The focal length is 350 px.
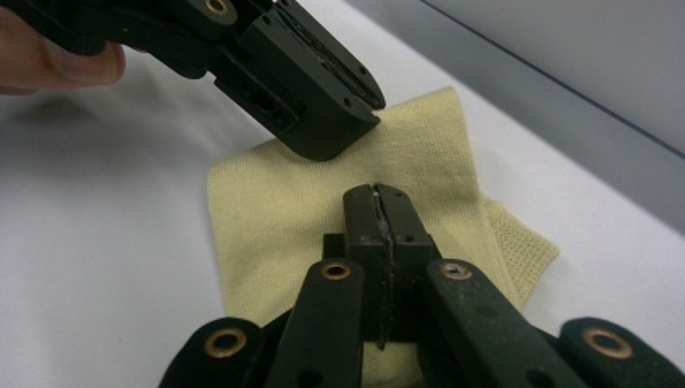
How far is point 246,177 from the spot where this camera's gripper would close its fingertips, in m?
0.046

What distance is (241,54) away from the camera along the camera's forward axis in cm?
8.5

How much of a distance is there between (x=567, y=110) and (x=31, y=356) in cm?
20.6

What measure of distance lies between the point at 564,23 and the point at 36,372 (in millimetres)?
209

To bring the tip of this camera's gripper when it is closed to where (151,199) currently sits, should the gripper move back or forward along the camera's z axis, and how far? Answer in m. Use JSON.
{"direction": "forward", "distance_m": 0.020}

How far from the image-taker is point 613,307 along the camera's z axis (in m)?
0.101

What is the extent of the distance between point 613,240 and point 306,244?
0.098m

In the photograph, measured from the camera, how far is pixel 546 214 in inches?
4.65

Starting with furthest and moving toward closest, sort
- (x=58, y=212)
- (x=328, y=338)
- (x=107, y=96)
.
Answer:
(x=107, y=96)
(x=58, y=212)
(x=328, y=338)

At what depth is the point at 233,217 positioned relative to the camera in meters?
0.109

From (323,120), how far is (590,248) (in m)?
0.093

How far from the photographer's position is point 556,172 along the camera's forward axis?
12.6 centimetres

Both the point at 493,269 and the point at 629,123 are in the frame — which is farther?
the point at 629,123

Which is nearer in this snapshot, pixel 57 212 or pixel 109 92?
pixel 57 212

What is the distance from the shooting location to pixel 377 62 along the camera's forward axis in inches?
6.36

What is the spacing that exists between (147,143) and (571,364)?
0.155 meters

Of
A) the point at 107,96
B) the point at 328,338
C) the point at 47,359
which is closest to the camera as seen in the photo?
the point at 328,338

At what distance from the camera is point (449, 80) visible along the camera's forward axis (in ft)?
0.502

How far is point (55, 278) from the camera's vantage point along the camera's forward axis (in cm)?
11.8

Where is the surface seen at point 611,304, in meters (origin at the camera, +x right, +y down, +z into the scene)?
(0.079, 0.032, 0.102)

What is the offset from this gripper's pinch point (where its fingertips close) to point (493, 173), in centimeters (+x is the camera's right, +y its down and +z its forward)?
(4.7, -1.6, 1.5)

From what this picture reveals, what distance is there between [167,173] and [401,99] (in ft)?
0.329

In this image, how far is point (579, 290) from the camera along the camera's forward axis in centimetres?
10.5

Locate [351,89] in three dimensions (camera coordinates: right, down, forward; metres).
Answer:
(0.003, -0.031, 0.104)

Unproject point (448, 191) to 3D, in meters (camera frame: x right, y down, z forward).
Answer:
(0.029, -0.001, 0.094)

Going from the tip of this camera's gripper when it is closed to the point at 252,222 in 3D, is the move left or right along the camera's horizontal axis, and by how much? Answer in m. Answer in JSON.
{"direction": "left", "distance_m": 0.036}

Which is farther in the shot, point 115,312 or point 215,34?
point 115,312
